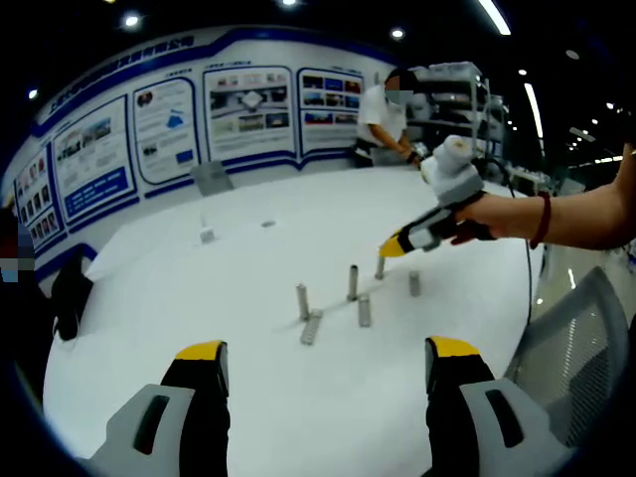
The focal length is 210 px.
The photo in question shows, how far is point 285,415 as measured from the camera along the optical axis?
0.155 metres

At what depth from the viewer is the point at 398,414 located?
0.147 metres

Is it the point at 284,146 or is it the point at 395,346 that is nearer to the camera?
the point at 395,346

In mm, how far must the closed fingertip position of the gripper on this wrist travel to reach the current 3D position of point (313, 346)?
139

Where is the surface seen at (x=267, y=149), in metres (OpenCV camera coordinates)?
(-0.587, -1.014, 2.065)

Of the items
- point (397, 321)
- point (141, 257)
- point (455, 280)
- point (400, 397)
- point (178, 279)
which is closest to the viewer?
point (400, 397)

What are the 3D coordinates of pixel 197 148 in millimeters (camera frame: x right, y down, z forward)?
(-1235, -938, 1665)

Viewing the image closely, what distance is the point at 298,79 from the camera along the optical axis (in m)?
1.830

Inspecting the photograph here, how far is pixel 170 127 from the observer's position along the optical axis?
1.409m

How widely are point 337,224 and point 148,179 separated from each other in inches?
82.80

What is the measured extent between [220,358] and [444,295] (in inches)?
12.83

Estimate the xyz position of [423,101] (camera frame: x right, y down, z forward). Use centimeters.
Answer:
(131.2, -182.9, 203.6)

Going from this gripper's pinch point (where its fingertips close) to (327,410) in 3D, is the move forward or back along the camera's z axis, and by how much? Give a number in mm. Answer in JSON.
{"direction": "forward", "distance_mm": 45}

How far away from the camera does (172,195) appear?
1725mm

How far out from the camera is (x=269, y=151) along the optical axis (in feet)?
6.834

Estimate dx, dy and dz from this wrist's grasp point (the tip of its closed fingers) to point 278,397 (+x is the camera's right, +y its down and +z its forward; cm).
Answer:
(-4.9, 10.3, 5.9)

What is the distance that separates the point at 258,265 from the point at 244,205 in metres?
0.437

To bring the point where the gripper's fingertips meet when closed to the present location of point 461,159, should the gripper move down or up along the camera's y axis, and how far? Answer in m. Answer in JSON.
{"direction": "up", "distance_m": 0.151}

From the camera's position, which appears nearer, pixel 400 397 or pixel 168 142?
pixel 400 397

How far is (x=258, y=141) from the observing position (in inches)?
77.65

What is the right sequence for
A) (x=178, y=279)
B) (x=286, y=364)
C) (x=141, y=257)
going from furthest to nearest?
(x=141, y=257) > (x=178, y=279) > (x=286, y=364)

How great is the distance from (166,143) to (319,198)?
183.9 centimetres

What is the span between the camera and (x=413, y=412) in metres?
0.145

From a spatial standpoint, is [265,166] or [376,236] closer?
[376,236]

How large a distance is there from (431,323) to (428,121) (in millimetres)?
2590

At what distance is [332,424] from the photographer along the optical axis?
146 millimetres

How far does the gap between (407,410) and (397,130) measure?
175.7 cm
